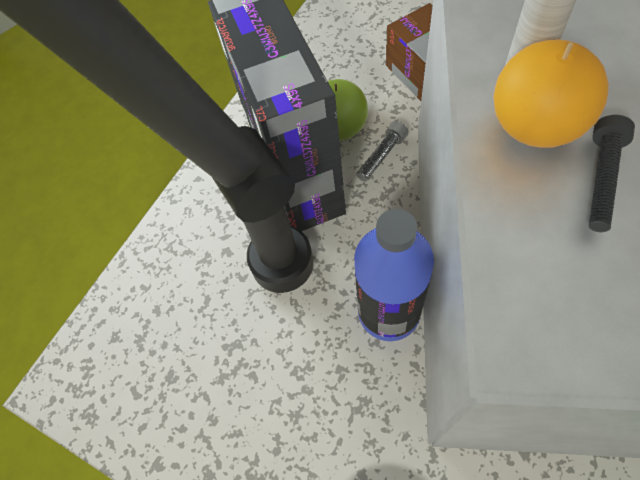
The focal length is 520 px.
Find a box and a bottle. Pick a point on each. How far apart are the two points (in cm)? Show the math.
Box: pixel (285, 102), depth ≈ 42.8 cm
Bottle: pixel (392, 276), depth ≈ 40.5 cm
Difference in the image plane ≈ 16.6 cm
Depth difference = 42.8 − 40.5 = 2.3 cm
Total distance = √(difference in the image plane² + depth difference²) = √(16.6² + 2.3²) = 16.8 cm
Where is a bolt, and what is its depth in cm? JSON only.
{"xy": [607, 168], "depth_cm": 31.1}
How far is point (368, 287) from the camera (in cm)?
42.2
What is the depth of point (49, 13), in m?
0.224
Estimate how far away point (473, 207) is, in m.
0.326
